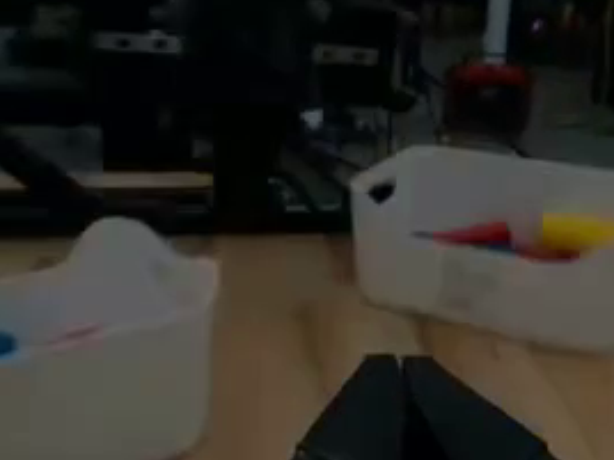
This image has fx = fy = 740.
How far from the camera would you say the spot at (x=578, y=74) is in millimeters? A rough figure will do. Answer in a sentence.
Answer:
Relative to the camera, the spot at (x=578, y=74) sits at a depth of 4855 mm.
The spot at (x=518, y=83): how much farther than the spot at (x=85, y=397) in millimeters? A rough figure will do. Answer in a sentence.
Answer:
With the spot at (x=85, y=397) set to zero depth, the spot at (x=518, y=83) sits at 4057 mm.
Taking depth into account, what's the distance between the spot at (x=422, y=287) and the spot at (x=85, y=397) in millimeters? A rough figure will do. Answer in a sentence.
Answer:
The real-world distance between the spot at (x=422, y=287) and the spot at (x=85, y=397) is approximately 248 mm.
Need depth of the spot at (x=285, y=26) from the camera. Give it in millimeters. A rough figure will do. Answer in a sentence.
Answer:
In this image, the depth of the spot at (x=285, y=26) is roughly 429 mm.
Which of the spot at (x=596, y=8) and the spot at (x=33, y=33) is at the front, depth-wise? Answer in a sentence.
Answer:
Of the spot at (x=596, y=8) and the spot at (x=33, y=33), the shallower in depth is the spot at (x=33, y=33).
